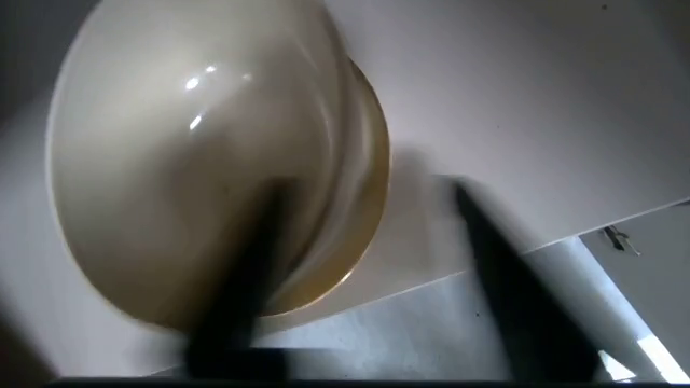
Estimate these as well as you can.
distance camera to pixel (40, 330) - 26 centimeters
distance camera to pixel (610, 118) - 17 centimeters
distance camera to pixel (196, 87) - 15 centimeters
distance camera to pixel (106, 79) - 14 centimeters
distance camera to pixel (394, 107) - 20 centimeters
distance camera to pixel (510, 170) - 18 centimeters
